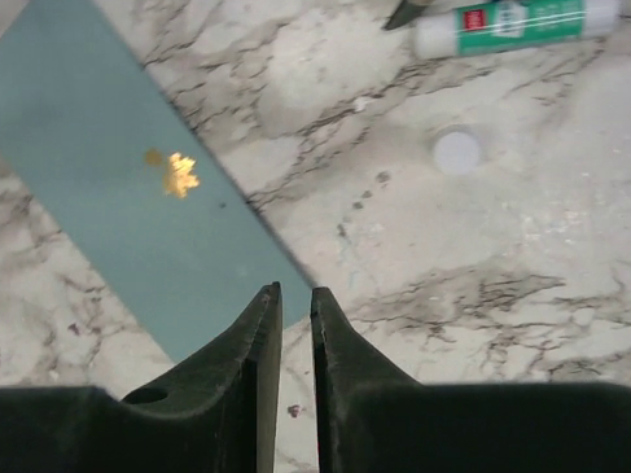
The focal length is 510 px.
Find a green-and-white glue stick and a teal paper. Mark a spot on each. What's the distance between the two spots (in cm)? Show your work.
Green-and-white glue stick: pixel (573, 14), depth ≈ 19.4 cm
Teal paper: pixel (60, 96), depth ≈ 27.8 cm
Offset across the image ≈ 24.0 cm
Depth offset = 27.8 - 19.4 = 8.4 cm
Distance = sqrt(offset across the image^2 + depth offset^2) = sqrt(24.0^2 + 8.4^2) = 25.4 cm
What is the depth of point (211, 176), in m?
0.271
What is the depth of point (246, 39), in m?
0.245
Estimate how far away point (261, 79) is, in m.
0.250
